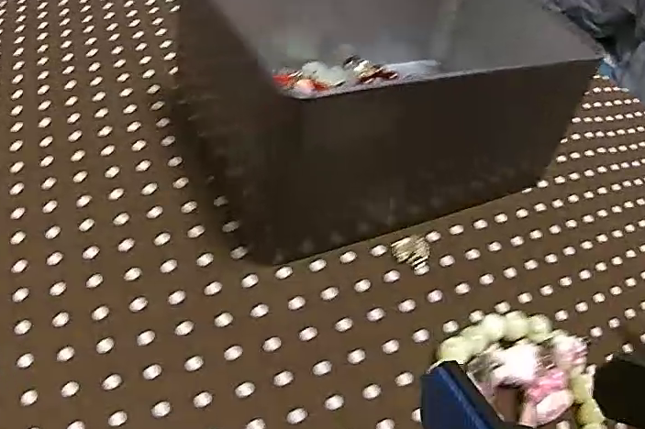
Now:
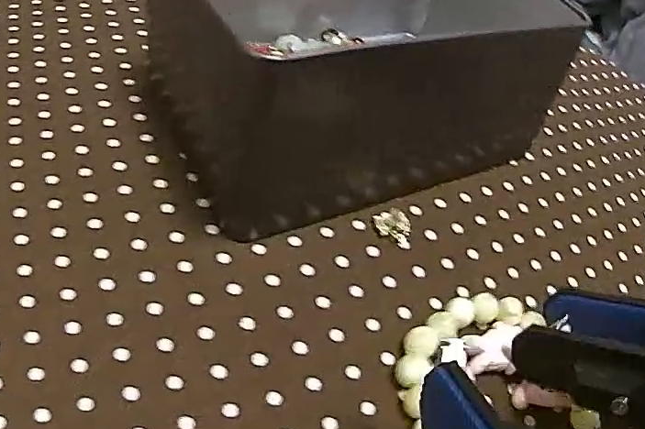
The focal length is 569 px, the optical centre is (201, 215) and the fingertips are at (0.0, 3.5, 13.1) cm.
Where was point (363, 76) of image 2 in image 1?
[391, 111]
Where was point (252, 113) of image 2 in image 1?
[283, 144]
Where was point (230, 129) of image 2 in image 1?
[258, 155]
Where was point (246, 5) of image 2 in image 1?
[273, 32]
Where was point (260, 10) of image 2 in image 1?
[286, 37]
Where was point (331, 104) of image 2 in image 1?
[359, 138]
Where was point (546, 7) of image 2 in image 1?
[565, 40]
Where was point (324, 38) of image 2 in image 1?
[348, 66]
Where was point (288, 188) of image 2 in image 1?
[313, 214]
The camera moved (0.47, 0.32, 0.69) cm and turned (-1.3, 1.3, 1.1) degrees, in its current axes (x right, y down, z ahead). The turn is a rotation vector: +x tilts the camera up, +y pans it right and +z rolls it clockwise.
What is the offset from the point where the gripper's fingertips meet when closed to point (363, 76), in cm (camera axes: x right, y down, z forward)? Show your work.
Same point in image 1: (391, 111)
Lens distortion: small
Without the rotation = (391, 111) rotated by (1.3, -1.3, -1.1) degrees = (375, 95)
Shift in y = 95 - 76 = 19 px
Pixels from centre = 95 - 215 = -120 px
Depth = (focal length * move down - pixels from centre * move ahead) / shift = (569 * 0.32 - (-120) * 0.69) / 19 = (182.08 - (-82.8)) / 19 = 264.88 / 19 = 13.9 cm
Right of the camera ~ 4.2 cm
Down from the camera ~ -3.6 cm
Offset = (right, down, depth) - fingertips = (4.2, -3.6, 13.9) - (0.0, 3.5, 13.1) = (4.2, -7.1, 0.8) cm
Between the fingers? no
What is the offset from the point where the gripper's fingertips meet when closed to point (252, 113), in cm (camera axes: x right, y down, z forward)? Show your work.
Same point in image 1: (283, 144)
Lens distortion: small
Without the rotation = (283, 144) rotated by (1.3, -1.3, -1.1) degrees = (269, 130)
Shift in x = 269 - 252 = 17 px
Pixels from centre = 269 - 201 = 68 px
Depth = (focal length * move right - pixels from centre * move ahead) / shift = (569 * 0.47 - 68 * 0.69) / 17 = (267.43 - 46.92) / 17 = 220.51 / 17 = 13.0 cm
Right of the camera = (x - centre x) * depth / focal length = (252 - 201) * 13.0 / 569 = 1.2 cm
Down from the camera = (y - centre y) * depth / focal length = (113 - 215) * 13.0 / 569 = -2.3 cm
Offset = (right, down, depth) - fingertips = (1.2, -2.3, 13.0) - (0.0, 3.5, 13.1) = (1.2, -5.8, -0.1) cm
Between the fingers? no
